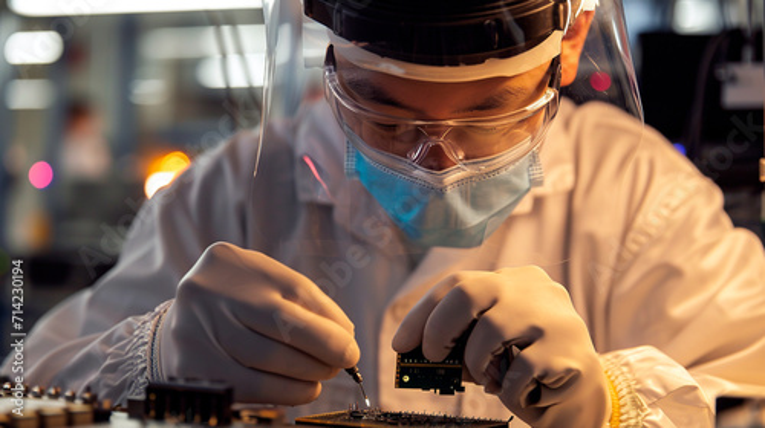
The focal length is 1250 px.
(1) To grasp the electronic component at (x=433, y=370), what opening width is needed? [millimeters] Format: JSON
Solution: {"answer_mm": 46}
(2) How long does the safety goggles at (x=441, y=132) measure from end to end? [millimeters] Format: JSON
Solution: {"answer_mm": 141}
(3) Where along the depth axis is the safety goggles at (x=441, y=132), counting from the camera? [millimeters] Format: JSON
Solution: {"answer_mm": 841}
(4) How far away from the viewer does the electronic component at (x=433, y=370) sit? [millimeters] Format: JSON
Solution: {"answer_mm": 818}
